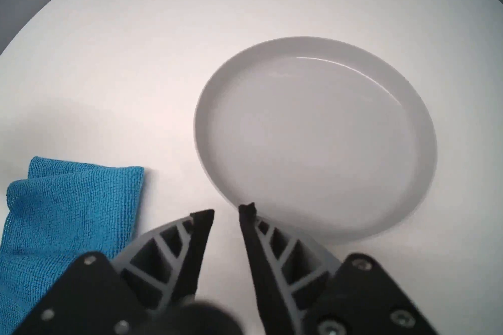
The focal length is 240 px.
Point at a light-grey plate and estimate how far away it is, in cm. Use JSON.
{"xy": [314, 135], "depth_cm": 19.4}
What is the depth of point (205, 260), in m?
0.16
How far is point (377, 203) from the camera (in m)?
0.16
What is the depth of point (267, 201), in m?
0.17
